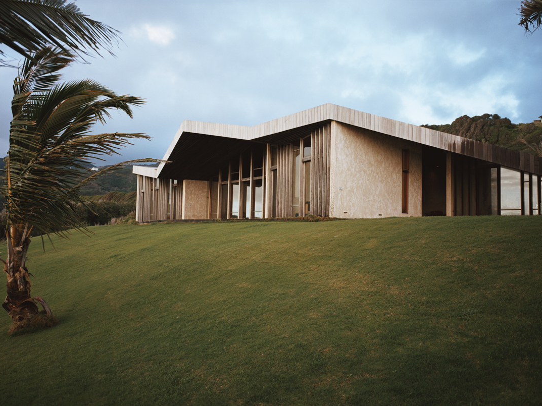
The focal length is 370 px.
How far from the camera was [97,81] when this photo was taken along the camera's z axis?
570 centimetres

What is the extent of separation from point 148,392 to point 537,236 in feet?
20.7

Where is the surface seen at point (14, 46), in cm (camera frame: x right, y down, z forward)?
(-195, -119, 276)

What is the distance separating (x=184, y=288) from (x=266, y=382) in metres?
3.69

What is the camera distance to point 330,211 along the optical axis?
13.7 m

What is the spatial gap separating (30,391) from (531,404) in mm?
4654

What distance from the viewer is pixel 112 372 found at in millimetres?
4092

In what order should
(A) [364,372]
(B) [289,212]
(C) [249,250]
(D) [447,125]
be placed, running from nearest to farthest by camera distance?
(A) [364,372] → (C) [249,250] → (B) [289,212] → (D) [447,125]

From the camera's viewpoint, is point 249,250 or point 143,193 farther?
point 143,193

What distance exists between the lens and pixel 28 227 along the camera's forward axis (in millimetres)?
5717

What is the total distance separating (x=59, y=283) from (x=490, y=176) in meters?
19.2

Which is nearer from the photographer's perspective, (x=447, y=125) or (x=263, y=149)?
(x=263, y=149)

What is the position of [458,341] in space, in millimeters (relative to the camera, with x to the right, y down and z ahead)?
(1930, 1427, 3886)

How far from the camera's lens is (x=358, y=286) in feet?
18.8

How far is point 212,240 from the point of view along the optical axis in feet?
35.7

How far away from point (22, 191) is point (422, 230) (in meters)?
7.38

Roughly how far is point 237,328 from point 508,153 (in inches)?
593

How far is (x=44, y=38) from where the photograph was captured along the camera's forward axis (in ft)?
9.53

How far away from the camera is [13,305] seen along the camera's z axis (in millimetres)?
5813

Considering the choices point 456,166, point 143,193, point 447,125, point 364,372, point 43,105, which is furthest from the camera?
point 447,125

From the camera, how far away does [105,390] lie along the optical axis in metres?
3.72

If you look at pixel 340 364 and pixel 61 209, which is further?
pixel 61 209

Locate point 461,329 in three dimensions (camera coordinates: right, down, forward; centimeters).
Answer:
(208, 138, 412)
